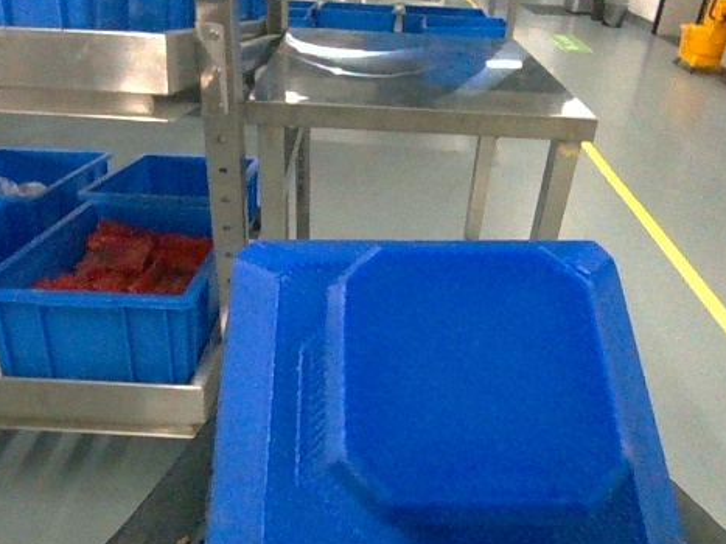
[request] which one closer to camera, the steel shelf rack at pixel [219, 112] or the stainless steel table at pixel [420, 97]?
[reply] the steel shelf rack
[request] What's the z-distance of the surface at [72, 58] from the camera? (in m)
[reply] 0.726 metres
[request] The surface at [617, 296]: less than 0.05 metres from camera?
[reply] no
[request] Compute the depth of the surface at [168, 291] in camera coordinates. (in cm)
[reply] 120.5 centimetres
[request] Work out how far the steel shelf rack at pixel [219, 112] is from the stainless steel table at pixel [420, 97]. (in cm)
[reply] 33.7 centimetres
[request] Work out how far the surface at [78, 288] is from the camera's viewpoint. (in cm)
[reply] 113.7 centimetres
